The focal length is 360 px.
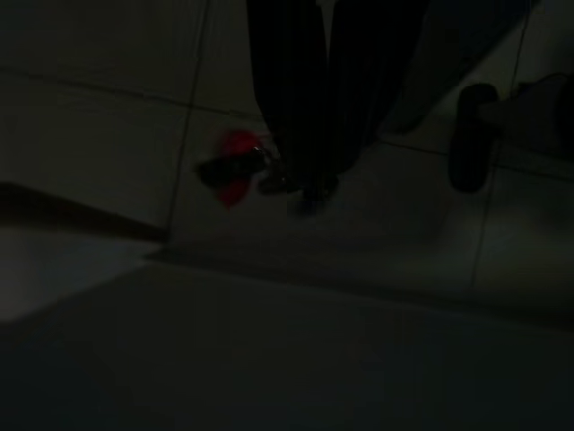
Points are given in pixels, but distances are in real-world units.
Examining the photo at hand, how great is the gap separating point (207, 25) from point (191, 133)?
7.64 inches

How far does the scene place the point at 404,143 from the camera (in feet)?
2.059

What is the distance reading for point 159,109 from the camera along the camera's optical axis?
2.054 feet

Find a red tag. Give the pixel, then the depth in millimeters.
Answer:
(240, 142), 619 millimeters

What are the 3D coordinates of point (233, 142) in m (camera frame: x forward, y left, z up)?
(0.620, 0.090, 0.137)

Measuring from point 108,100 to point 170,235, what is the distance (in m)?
0.269

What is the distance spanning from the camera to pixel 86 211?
40.6 centimetres

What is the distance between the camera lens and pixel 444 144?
632 millimetres

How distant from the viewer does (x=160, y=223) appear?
24.35 inches

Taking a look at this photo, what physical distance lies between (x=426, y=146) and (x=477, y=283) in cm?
26.7

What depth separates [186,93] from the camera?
0.625 meters

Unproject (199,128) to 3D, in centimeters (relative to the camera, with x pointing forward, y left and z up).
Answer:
(62.3, 15.1, 16.1)

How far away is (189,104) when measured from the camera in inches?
24.61

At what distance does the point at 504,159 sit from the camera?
0.633 m

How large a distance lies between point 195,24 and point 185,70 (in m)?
0.084
